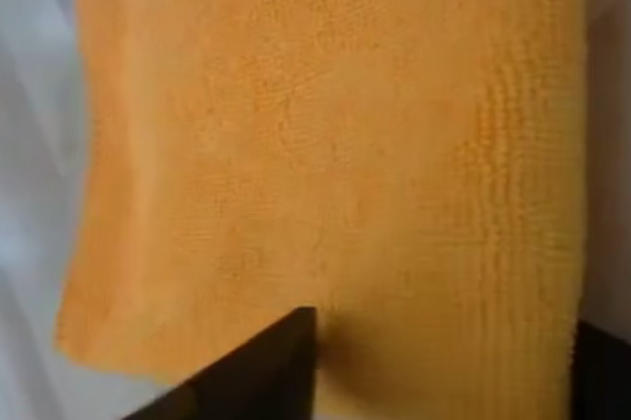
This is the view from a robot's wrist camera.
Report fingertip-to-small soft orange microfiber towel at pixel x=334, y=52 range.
61 millimetres.

